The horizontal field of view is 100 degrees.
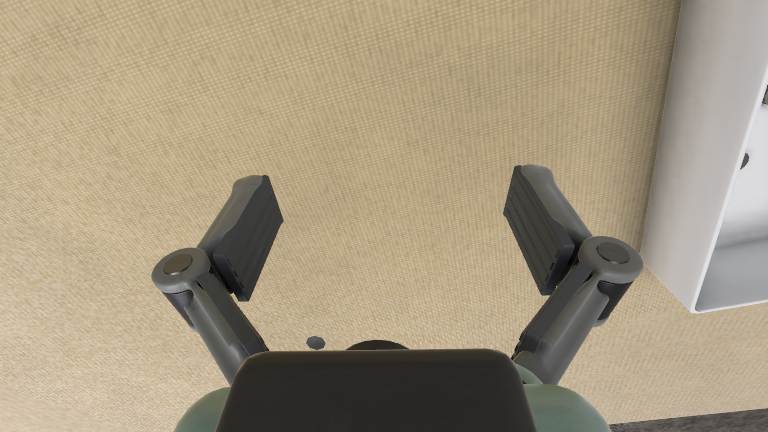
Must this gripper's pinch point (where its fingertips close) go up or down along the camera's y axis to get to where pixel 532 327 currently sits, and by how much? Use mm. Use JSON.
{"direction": "down", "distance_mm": 35}

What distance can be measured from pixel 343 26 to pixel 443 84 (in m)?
0.08

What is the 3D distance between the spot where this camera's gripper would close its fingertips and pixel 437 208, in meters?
0.17

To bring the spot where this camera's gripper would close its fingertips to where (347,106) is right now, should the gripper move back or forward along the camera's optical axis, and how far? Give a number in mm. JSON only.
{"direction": "forward", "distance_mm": 115}

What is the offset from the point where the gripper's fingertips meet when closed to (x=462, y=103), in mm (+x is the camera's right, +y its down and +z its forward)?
(57, -77, 113)

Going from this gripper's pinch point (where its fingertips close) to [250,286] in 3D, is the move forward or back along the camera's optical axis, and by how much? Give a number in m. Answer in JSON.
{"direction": "back", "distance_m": 0.024}

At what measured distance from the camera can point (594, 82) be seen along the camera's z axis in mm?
239

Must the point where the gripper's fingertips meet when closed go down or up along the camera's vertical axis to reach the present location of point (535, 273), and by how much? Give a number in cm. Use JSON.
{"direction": "down", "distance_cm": 2.9}

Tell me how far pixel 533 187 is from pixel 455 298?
0.28 metres

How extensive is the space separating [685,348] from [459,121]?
0.44 meters

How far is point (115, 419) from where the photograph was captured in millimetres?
544

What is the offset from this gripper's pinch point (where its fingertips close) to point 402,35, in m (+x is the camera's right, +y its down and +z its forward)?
(0.010, -0.115, 0.088)

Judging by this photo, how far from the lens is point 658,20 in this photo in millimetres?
217

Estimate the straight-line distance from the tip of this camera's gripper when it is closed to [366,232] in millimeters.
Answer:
186

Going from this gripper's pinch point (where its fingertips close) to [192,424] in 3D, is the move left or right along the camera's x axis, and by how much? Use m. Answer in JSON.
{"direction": "left", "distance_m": 0.033}

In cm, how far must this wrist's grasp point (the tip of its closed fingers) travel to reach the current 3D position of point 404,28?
14.6

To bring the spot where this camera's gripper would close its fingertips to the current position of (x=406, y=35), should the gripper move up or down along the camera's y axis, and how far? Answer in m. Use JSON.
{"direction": "up", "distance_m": 0.115}

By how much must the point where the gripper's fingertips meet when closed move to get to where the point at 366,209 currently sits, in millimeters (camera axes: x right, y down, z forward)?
(-19, 3, 168)

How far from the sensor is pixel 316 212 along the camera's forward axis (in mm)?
306

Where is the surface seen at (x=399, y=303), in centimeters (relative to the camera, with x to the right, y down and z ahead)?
(1.8, 10.1, 37.5)
